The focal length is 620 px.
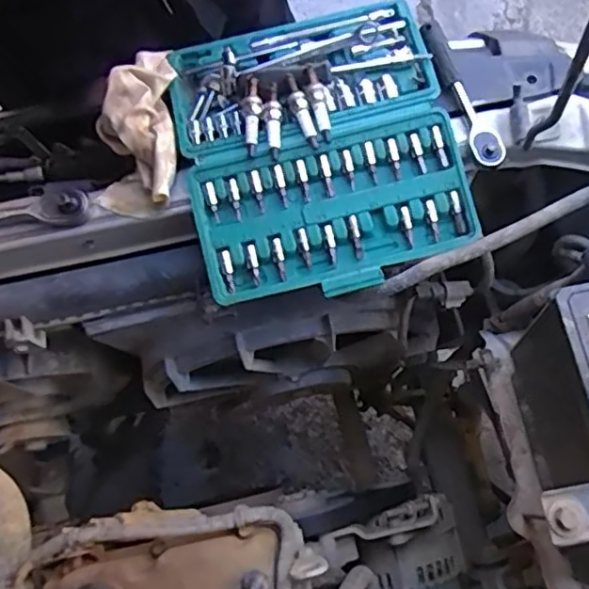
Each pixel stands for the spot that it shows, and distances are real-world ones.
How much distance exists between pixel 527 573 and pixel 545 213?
52.8 centimetres

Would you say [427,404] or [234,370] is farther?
[427,404]

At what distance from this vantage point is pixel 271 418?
1.467m

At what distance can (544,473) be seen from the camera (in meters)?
0.604

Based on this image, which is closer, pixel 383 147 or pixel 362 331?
pixel 383 147

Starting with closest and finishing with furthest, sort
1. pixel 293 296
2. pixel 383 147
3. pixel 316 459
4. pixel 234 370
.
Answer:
pixel 383 147 < pixel 293 296 < pixel 234 370 < pixel 316 459

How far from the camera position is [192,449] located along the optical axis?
1.491 m

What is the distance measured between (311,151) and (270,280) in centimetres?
11.8

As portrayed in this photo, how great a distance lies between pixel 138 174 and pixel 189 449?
1.045 metres

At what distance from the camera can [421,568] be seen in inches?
29.92

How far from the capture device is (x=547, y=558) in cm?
58.7

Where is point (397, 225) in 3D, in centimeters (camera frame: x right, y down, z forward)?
(9.0, -6.0, 53.6)

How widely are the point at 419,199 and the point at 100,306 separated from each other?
314mm

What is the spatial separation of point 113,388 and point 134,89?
0.347 metres

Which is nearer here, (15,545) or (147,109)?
(147,109)

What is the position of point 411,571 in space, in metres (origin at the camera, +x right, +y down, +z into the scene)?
(0.142, 0.334, 0.755)

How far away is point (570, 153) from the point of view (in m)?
0.535

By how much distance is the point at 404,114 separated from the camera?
1.766 ft

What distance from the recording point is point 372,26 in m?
0.569

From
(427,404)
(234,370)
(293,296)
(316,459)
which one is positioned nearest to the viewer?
(293,296)

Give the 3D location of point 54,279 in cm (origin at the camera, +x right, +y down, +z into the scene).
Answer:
(-22.0, -1.4, 59.5)

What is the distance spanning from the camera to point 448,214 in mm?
532

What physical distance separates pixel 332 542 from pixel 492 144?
47.8 centimetres
